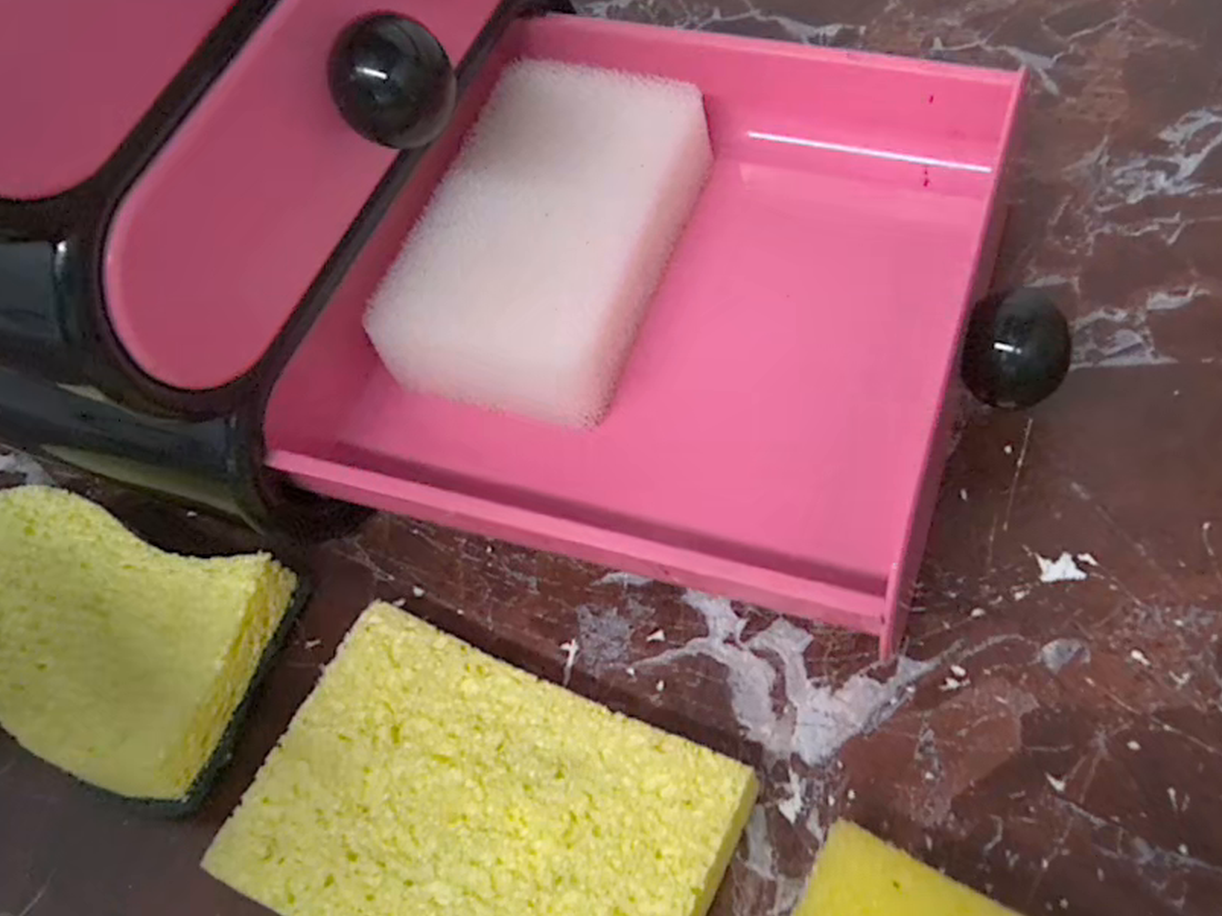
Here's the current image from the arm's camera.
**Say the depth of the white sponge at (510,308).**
Close to 0.299 m.

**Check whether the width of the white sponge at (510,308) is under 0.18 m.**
Yes

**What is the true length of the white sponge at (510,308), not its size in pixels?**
It comes to about 0.115 m.

